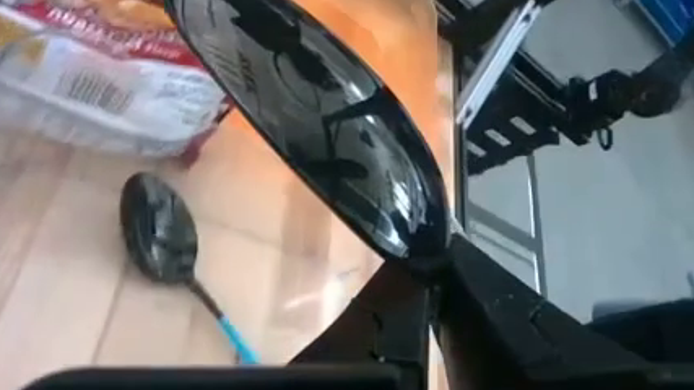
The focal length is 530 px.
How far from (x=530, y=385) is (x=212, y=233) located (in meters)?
0.30

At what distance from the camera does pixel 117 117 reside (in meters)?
0.26

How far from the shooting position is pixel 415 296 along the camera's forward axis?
77 mm

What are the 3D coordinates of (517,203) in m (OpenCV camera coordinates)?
(0.710, 0.037, 2.143)

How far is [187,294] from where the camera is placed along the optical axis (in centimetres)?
31.3

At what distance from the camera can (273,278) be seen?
0.35 meters

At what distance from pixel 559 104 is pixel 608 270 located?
6.860 feet

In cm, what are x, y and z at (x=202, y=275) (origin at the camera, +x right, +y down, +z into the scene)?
(-8.5, 4.7, 32.3)

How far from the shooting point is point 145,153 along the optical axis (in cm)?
29.8

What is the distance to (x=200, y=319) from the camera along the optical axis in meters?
0.31

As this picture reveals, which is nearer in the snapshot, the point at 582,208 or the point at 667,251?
the point at 582,208

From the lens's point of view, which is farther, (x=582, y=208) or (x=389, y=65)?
(x=582, y=208)

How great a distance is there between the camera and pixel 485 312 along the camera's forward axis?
71 mm

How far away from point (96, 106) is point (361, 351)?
22.6cm

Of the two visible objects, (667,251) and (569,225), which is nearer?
(569,225)

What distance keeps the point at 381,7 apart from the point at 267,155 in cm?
20.7

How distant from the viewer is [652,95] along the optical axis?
0.63 meters

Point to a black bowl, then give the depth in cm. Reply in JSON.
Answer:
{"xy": [296, 99], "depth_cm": 8.9}
